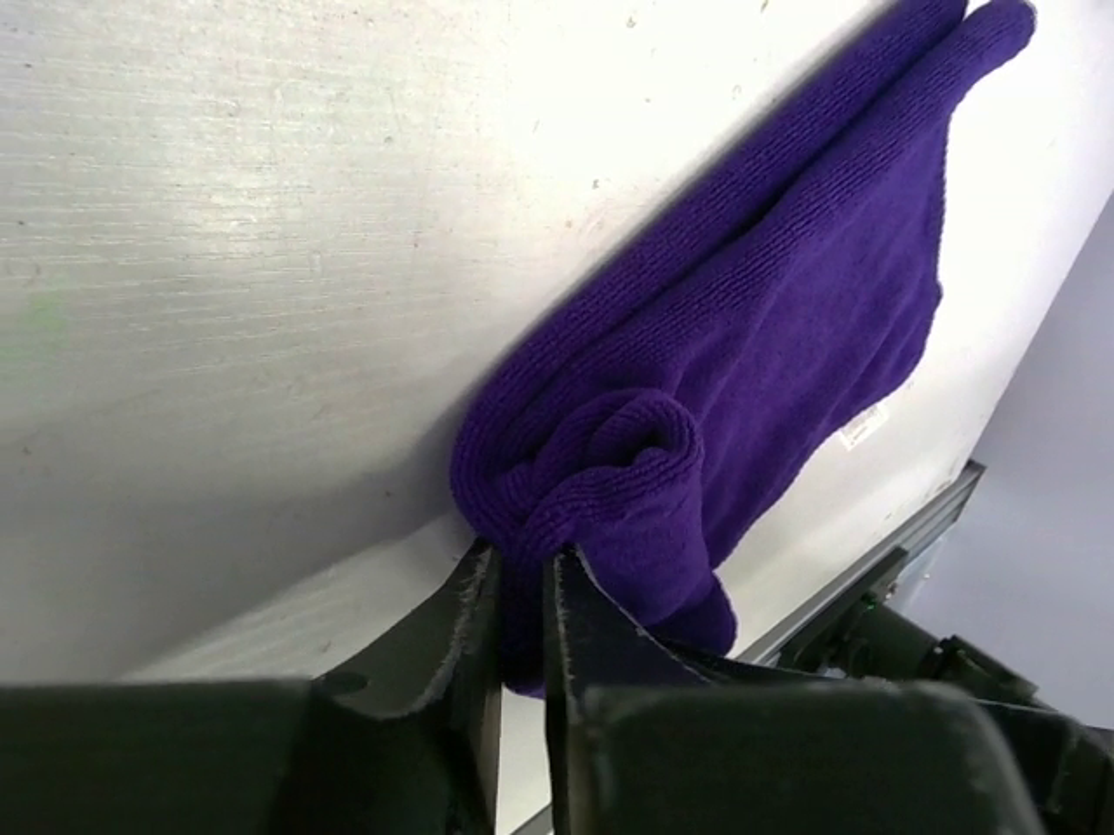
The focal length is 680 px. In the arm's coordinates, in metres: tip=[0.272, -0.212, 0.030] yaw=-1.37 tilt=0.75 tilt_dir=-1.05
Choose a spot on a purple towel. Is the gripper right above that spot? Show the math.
Purple towel: pixel (655, 416)
Where the gripper would land: (475, 487)
Error right in the image ≈ 0.031 m
Error up in the image ≈ 0.020 m
Image right, in the arm's axes = (cos(yaw), sin(yaw)) = (cos(-1.37), sin(-1.37)) = (0.199, -0.980)
Image up, in the arm's axes = (-sin(yaw), cos(yaw)) = (0.980, 0.199)
Move = error right * image right + error up * image up = 0.031 * (0.199, -0.980) + 0.020 * (0.980, 0.199) = (0.026, -0.026) m
Target = tip + move = (0.272, -0.212) + (0.026, -0.026) = (0.298, -0.238) m
Length of the move = sqrt(0.026^2 + (-0.026)^2) = 0.037 m
Lined up (within 0.02 m)? 0.037 >= 0.02, so no
